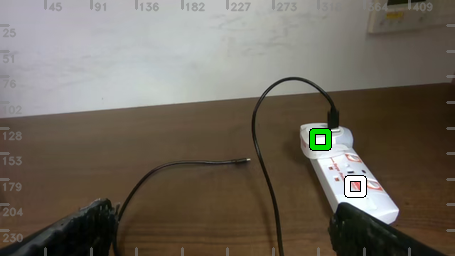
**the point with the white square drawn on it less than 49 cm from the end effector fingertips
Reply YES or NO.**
YES.

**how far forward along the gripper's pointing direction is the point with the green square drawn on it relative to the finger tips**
21.9 cm.

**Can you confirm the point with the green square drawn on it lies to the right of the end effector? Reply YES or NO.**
YES.

